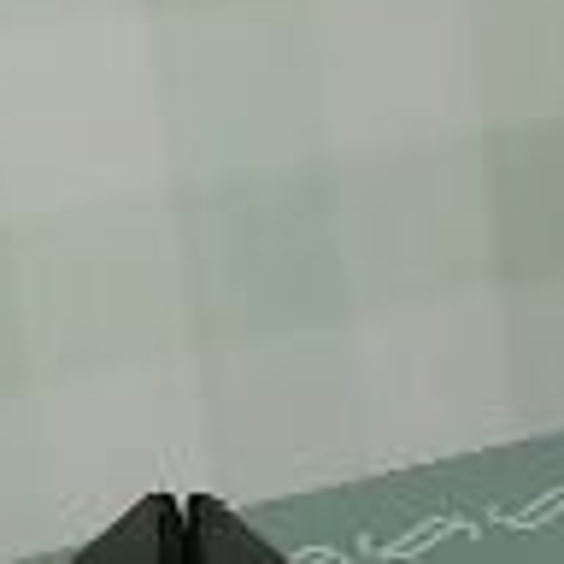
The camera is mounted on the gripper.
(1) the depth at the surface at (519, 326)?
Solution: 36 cm
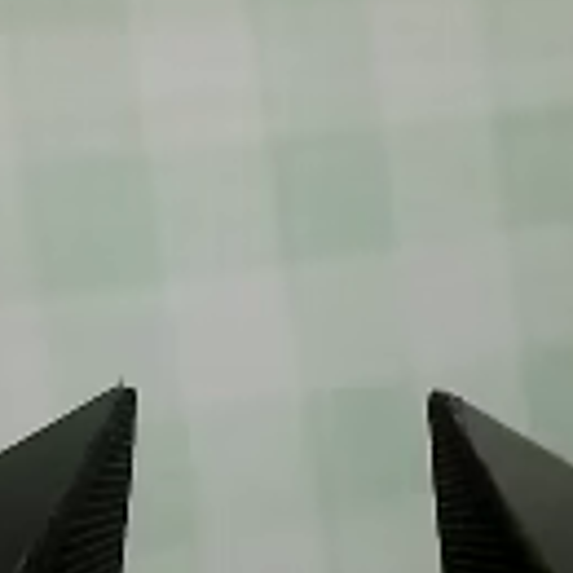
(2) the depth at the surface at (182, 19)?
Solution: 33 cm
